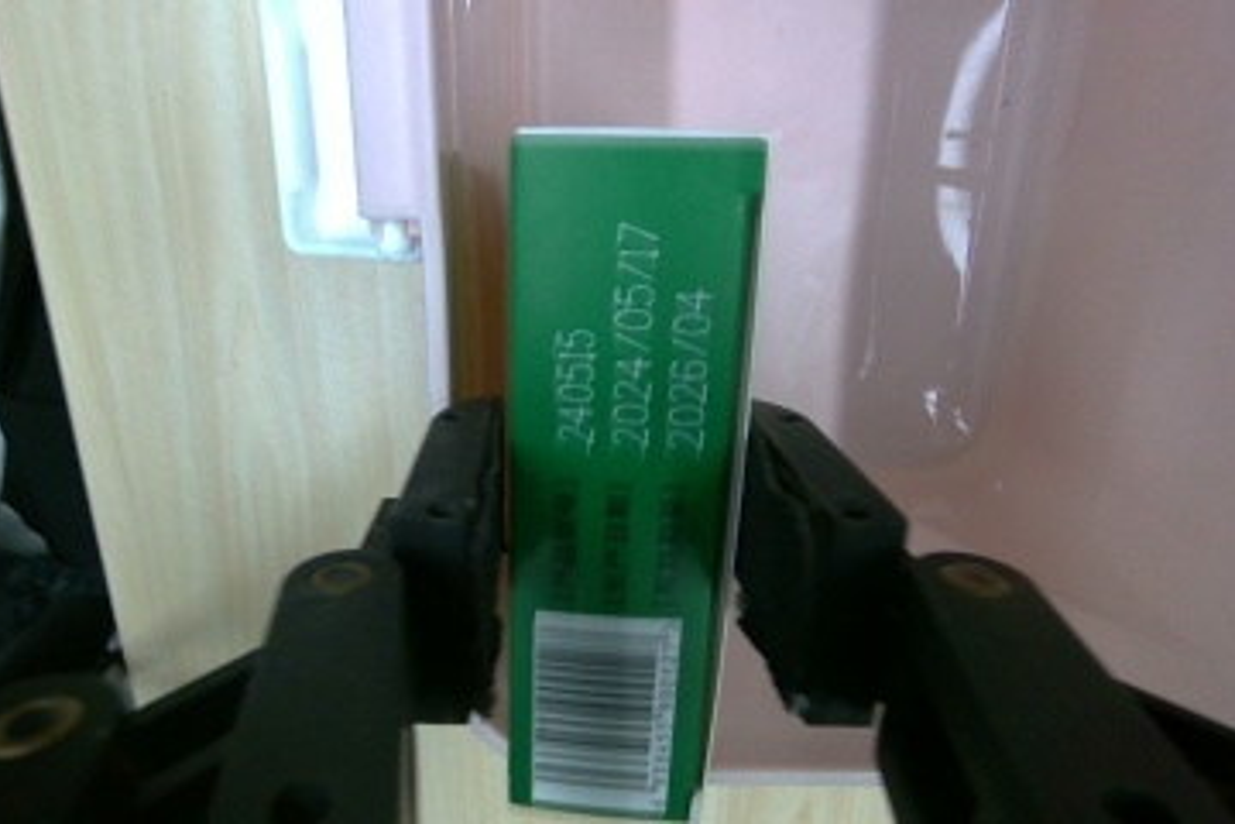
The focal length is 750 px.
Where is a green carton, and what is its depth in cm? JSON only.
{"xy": [629, 465], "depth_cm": 8.7}
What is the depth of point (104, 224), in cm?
22.7
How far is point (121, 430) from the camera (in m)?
0.25
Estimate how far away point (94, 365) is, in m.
0.24
